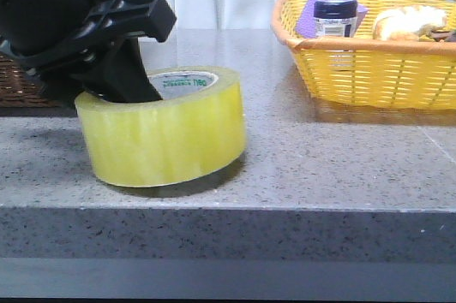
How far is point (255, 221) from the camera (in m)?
0.25
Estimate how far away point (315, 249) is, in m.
0.26
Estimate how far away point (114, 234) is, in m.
0.26
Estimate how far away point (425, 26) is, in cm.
58.6
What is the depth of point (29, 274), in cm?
29.7
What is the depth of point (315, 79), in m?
0.36
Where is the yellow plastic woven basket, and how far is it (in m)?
(367, 71), 0.347 m
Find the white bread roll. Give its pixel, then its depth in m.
(403, 23), 0.581 m
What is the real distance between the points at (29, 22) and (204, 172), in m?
0.13
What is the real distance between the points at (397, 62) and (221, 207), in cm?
19.4
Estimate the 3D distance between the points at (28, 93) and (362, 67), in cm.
29.7
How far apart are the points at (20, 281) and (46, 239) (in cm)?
6.3
